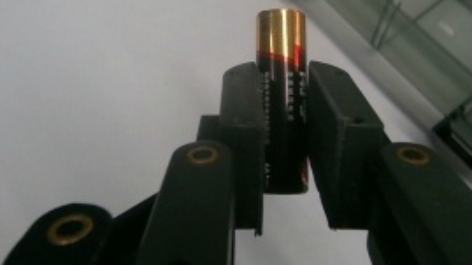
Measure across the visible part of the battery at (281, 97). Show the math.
Real size ≈ 5.1 cm
Endpoints: (281, 9), (281, 193)
Size in pixels = 193 − 9 = 184 px
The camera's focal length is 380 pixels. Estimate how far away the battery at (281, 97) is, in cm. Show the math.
Depth = focal length × real size ÷ size in pixels = 380 × 5.1 ÷ 184 = 10.5 cm
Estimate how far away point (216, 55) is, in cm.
19.9
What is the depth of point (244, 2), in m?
0.21
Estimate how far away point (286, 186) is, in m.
0.10
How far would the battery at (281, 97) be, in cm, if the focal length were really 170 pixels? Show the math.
Depth = focal length × real size ÷ size in pixels = 170 × 5.1 ÷ 184 = 4.7 cm
